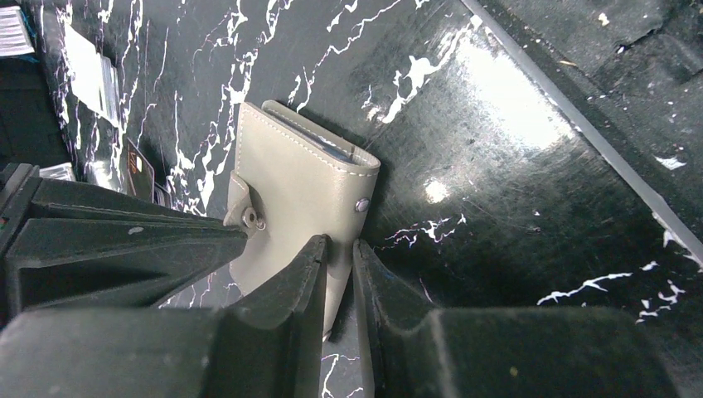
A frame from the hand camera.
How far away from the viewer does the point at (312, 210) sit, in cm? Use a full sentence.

Seen from the camera, the point at (312, 210) lies at a depth of 14.6 cm.

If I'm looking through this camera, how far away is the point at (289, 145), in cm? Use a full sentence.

The estimated depth of the point at (289, 145) from the camera is 14.5 cm.

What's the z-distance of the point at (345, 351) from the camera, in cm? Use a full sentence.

The point at (345, 351) lies at roughly 17.5 cm from the camera.

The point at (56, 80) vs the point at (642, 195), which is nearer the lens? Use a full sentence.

Of the point at (642, 195) and the point at (56, 80), the one nearer the lens is the point at (642, 195).

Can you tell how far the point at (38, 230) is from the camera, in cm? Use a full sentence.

The camera sees the point at (38, 230) at a depth of 12.2 cm.

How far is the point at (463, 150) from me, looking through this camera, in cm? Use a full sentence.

The distance between the camera and the point at (463, 150) comes out to 11.4 cm.

